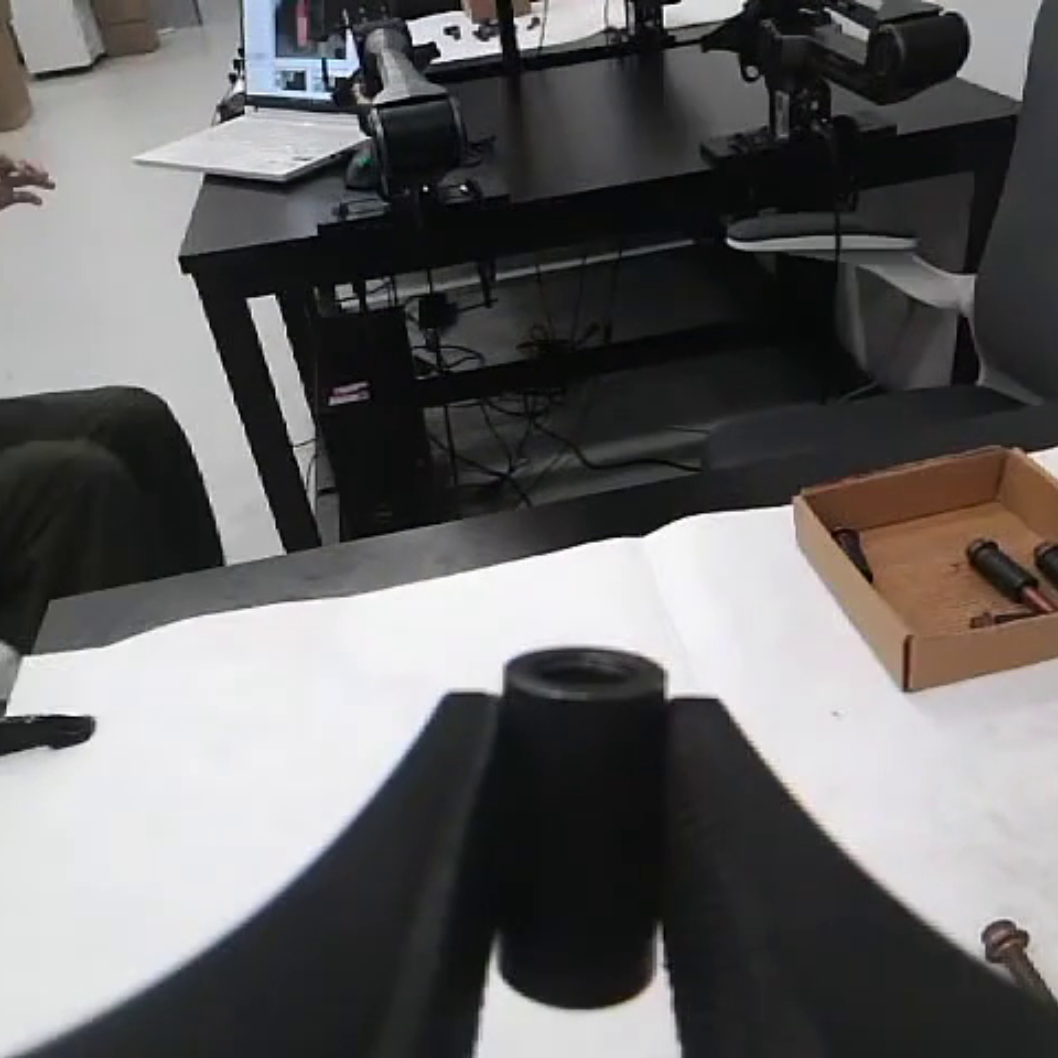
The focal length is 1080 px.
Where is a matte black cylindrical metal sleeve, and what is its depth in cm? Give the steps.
Position in the image: (583, 871)
Endpoints: (573, 1008), (583, 649)
Span in pixels = √((583 − 573)² + (1008 − 649)²) = 359 px
Real span ≈ 3.5 cm
Depth = focal length × real span ÷ span in pixels = 1080 × 3.5 ÷ 359 = 10.5 cm
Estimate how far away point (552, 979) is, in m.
0.11
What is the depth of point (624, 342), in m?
2.46
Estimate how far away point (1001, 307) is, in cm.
139.1
